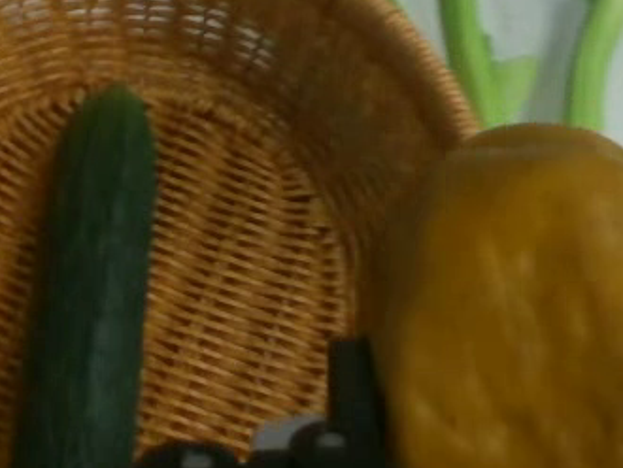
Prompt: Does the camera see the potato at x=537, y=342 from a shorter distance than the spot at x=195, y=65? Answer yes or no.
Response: Yes

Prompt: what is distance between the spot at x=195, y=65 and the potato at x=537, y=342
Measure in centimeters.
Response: 29.8 centimeters

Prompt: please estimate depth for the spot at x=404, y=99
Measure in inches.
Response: 15.2 inches

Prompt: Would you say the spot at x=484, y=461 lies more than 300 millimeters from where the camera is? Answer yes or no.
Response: No

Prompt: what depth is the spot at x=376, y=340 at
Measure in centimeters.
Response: 16.0 centimeters

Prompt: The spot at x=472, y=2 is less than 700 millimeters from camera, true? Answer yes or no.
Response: Yes

